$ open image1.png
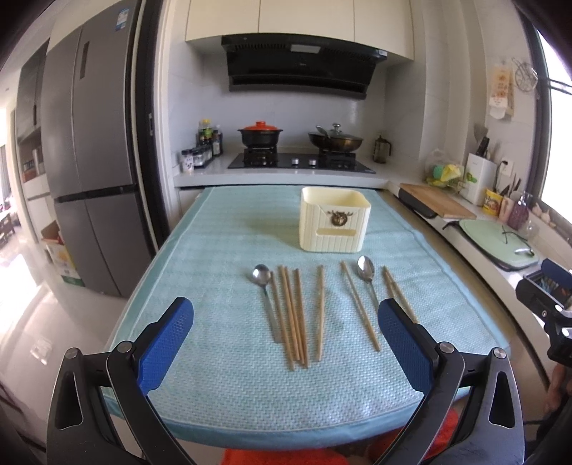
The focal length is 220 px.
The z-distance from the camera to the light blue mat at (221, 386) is twenty-four centimetres.
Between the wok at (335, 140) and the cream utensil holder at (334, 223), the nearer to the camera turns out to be the cream utensil holder.
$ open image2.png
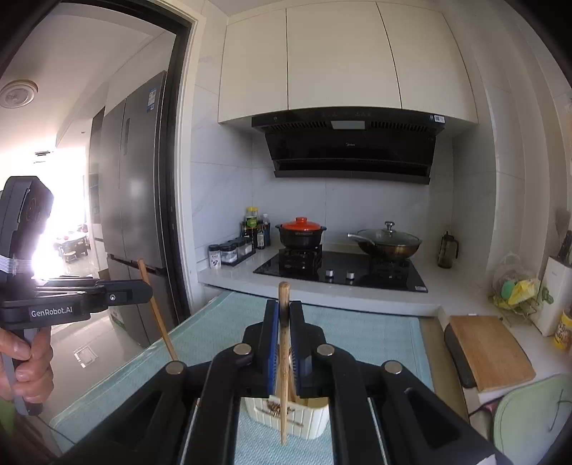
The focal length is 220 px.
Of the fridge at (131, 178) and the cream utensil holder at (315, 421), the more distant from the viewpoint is the fridge.
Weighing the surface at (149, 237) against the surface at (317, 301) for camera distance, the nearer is the surface at (317, 301).
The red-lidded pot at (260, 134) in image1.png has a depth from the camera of one hundred five centimetres.
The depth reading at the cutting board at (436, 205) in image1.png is sixty-five centimetres.
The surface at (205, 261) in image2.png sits one hundred one centimetres from the camera.
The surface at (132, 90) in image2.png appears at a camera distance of eighty-three centimetres.
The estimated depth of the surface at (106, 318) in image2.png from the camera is one hundred seventy centimetres.
